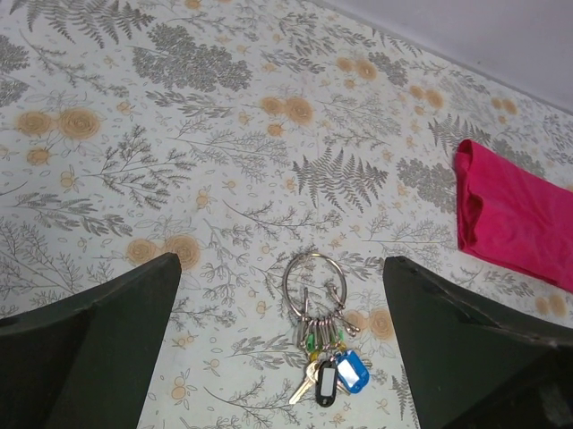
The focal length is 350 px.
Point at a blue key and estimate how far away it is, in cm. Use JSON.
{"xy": [353, 373], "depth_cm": 39.5}
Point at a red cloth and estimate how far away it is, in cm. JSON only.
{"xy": [514, 214], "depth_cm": 57.1}
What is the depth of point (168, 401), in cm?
32.7
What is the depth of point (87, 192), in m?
0.358
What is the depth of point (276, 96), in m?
0.493
